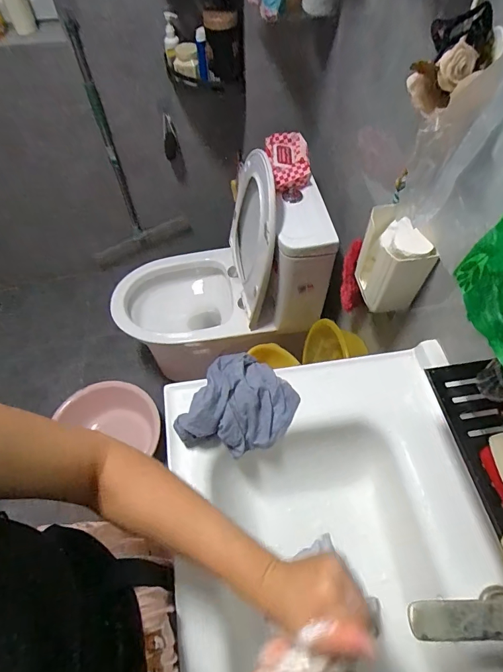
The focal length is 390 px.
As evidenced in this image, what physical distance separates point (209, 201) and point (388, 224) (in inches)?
42.75

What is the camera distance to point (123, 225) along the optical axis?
160.2 centimetres

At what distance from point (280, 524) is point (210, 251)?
0.92 metres

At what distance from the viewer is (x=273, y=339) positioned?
4.086 feet

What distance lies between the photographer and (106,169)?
140.7 cm

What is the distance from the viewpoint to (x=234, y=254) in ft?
4.28

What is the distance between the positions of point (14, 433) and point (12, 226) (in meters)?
1.52

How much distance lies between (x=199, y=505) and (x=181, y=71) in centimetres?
113.5

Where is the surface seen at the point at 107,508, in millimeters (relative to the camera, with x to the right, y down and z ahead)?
(-140, 167, 381)

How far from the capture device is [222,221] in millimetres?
1765

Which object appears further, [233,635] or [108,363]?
[108,363]

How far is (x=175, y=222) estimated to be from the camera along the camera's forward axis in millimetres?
1724

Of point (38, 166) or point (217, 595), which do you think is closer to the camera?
point (217, 595)

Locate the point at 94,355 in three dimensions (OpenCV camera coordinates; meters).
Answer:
(-0.700, 0.087, 1.754)

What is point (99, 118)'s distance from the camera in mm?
1312

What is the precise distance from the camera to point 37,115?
1186 millimetres

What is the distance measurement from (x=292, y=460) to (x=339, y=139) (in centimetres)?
102.0

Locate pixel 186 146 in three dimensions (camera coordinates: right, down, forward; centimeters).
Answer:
(-23.5, -68.0, 141.1)

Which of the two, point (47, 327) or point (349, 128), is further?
point (47, 327)

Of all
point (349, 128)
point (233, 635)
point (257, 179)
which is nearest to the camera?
point (233, 635)

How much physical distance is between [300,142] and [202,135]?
45.9 cm

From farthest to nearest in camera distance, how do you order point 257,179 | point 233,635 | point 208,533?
point 257,179 > point 233,635 > point 208,533

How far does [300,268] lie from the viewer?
3.353 ft
